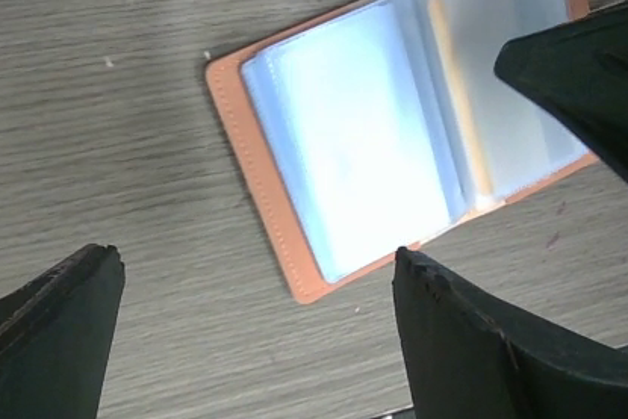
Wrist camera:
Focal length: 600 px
> Suppose someone exchanges the positions of the tan leather and the wallet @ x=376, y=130; where would the tan leather sit relative to the wallet in the photo, left or right?
a. left
b. right
b. right
> If you cut the photo vertically between the tan leather and the wallet, would the wallet be on the right-hand piece?
a. no
b. yes
b. yes
